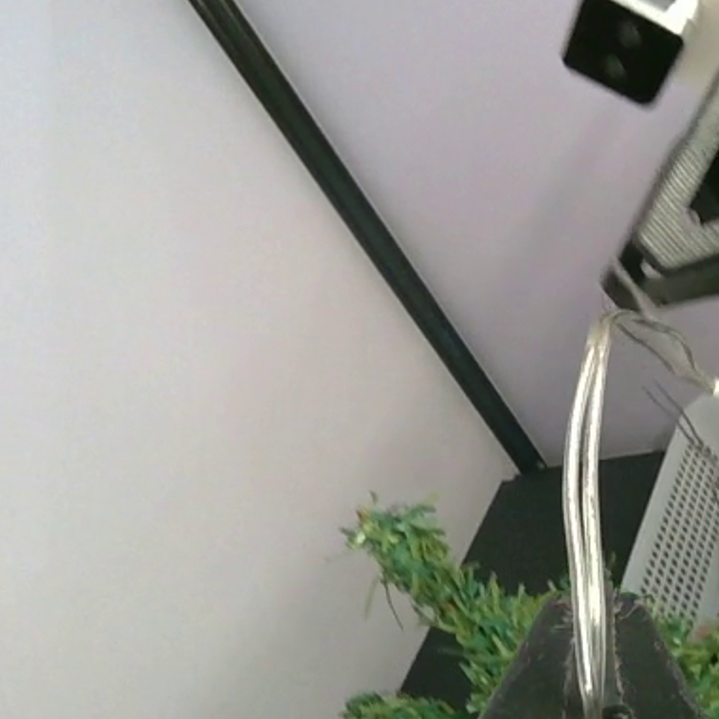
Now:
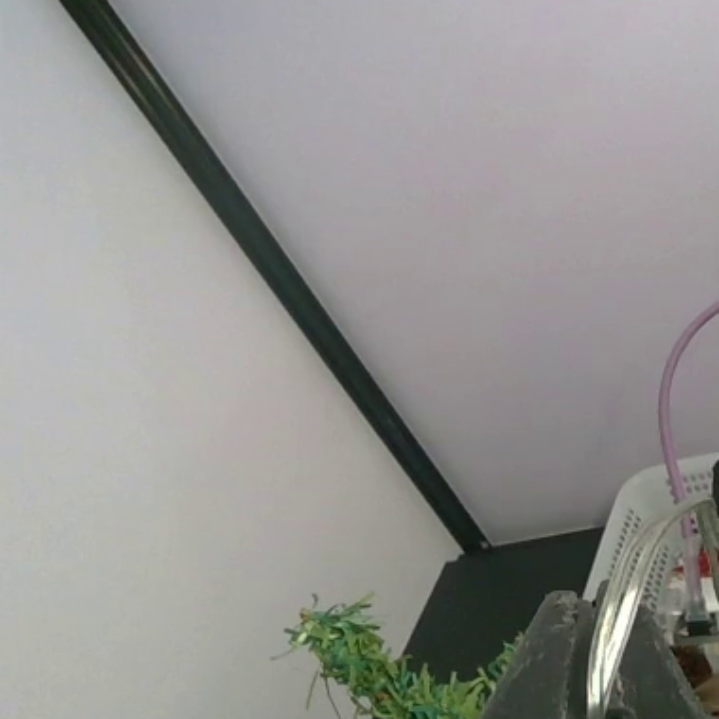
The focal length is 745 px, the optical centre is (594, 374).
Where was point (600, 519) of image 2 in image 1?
[661, 442]
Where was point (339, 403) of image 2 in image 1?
[395, 317]
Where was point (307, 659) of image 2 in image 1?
[365, 563]
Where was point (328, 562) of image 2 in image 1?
[385, 476]
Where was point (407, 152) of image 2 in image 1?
[466, 46]
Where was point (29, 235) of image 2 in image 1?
[81, 131]
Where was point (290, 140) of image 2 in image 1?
[343, 35]
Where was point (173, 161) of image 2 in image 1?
[224, 58]
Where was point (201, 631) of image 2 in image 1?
[262, 537]
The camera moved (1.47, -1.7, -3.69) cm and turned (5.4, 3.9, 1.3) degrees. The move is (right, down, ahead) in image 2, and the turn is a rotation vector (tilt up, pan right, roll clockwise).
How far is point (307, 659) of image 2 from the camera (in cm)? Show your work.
Same point in image 1: (365, 563)
Lens distortion: small
Corrected for the turn = (365, 563) rotated by (-5.4, -3.9, -1.3) degrees = (306, 652)
Disparity in y = 652 - 659 = -7 px, too small to triangulate
Depth by eye ≈ 84.9 cm
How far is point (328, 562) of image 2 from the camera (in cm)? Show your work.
Same point in image 1: (385, 476)
Lens distortion: small
Corrected for the turn = (385, 476) rotated by (-5.4, -3.9, -1.3) degrees = (328, 557)
Disparity in y = 557 - 562 = -5 px, too small to triangulate
Depth by eye ≈ 91.0 cm
